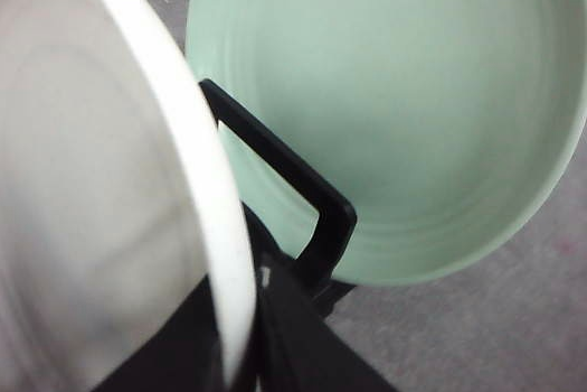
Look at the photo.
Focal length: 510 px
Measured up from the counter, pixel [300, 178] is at 7 cm.
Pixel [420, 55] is 11 cm above the counter.
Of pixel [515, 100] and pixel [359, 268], pixel [359, 268] is lower.
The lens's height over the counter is 25 cm.
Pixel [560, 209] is 0 cm above the counter.
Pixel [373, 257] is 4 cm above the counter.
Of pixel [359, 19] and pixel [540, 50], pixel [359, 19] is lower.
